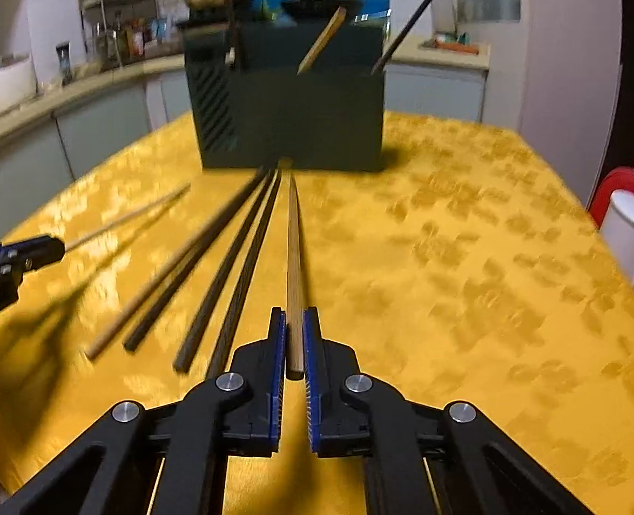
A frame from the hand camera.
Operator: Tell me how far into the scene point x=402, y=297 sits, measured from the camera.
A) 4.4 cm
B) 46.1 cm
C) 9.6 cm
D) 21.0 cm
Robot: D
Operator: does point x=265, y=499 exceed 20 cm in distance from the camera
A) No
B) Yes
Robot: A
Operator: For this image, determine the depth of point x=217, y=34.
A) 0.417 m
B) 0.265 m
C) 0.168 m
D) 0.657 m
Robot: B
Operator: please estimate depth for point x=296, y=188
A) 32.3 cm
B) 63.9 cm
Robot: A
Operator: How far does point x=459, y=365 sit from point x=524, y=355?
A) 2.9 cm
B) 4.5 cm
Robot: B
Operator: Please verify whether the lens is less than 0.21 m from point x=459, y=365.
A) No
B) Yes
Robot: B
